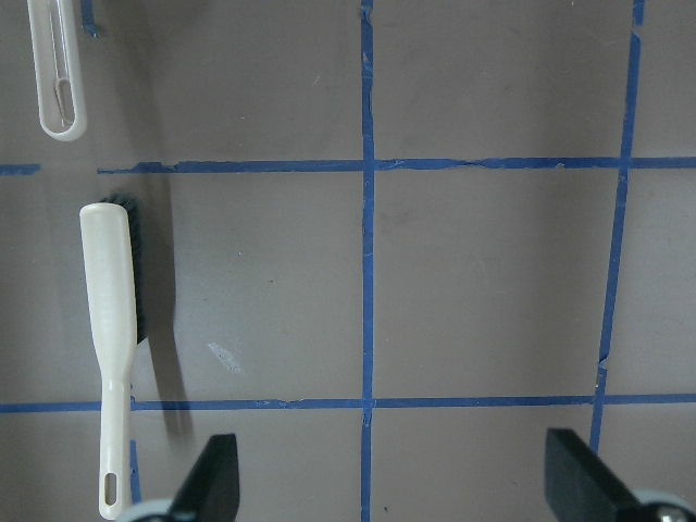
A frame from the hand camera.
depth from camera for the brush handle at (114, 451) ~44.1 centimeters.
Estimate the left/right move needed to align the gripper with the brush handle at (114, 451). Left 22.0 centimeters.
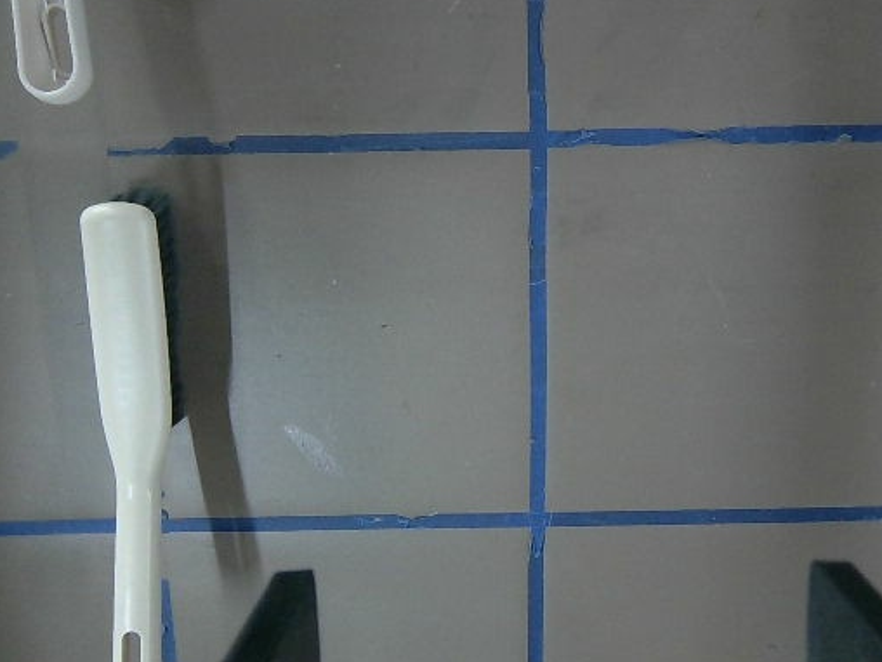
depth from camera for the brush handle at (136, 640) ~44.3 centimeters.
Estimate the left/right move needed to align the gripper with the brush handle at (136, 640). Left 21.3 centimeters.
